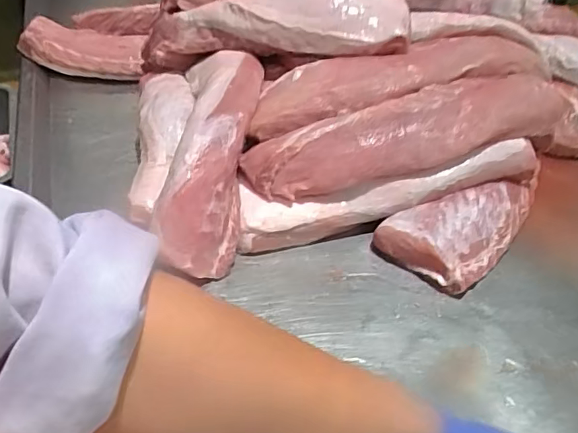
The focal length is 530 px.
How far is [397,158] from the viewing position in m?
0.729

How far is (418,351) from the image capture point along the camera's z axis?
2.037 ft

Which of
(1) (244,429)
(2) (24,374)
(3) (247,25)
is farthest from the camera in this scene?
(3) (247,25)

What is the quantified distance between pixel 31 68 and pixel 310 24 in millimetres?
605

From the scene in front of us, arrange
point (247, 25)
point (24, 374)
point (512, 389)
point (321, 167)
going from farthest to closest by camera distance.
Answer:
point (247, 25)
point (321, 167)
point (512, 389)
point (24, 374)

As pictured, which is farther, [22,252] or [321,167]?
[321,167]

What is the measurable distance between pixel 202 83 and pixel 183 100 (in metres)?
0.041

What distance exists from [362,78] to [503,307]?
1.199 feet

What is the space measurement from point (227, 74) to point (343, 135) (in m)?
0.205

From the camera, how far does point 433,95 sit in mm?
756

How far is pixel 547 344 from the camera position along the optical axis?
2.066 feet

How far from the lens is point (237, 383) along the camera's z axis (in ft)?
0.929

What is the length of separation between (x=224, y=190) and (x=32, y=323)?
467 millimetres

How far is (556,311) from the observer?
67.3cm

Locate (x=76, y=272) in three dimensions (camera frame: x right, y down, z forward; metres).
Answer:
(-0.095, 0.025, 0.236)

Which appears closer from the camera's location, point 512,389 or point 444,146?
point 512,389

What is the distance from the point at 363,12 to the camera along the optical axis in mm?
789

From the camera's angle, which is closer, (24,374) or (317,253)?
(24,374)

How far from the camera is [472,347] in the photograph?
0.627m

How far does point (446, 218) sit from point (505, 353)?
190mm

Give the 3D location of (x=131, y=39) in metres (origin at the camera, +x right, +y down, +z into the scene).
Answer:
(-0.318, -0.356, 1.065)

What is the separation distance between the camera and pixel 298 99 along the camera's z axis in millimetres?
752

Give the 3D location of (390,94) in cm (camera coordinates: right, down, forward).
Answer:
(14.5, -17.3, 75.1)
